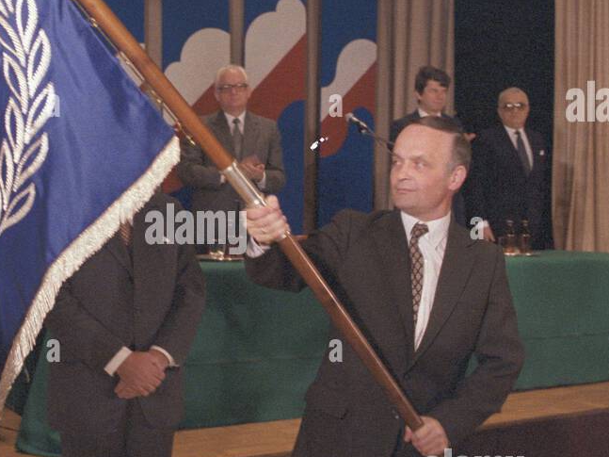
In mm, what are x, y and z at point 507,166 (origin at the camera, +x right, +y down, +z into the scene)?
(1027, -313, 5320)

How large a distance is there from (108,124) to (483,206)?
3725mm

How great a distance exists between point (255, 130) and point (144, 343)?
268cm

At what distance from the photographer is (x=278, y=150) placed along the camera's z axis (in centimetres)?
518

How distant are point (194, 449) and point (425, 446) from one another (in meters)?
1.43

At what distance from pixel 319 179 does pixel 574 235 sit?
202 centimetres

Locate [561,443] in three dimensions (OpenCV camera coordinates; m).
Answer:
(1.02, 0.86, 4.13)

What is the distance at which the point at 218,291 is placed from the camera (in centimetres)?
369

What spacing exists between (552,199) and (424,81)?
322cm

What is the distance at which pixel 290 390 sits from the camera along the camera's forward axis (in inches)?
156

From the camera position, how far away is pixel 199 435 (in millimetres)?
3603

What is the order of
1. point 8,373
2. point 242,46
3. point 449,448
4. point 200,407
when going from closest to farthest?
point 8,373
point 449,448
point 200,407
point 242,46

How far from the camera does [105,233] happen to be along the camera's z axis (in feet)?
5.81

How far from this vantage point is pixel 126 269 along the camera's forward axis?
2.55 metres

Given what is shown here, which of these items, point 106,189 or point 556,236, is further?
point 556,236

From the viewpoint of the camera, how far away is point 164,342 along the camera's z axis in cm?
255

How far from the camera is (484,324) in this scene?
232cm

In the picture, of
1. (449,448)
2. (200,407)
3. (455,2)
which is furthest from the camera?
(455,2)

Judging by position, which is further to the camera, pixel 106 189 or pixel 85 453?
pixel 85 453

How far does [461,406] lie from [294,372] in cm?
180

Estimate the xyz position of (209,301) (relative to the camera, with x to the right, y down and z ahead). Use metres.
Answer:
(-0.35, 0.27, 3.67)

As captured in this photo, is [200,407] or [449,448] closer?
[449,448]

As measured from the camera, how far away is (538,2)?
25.1 ft
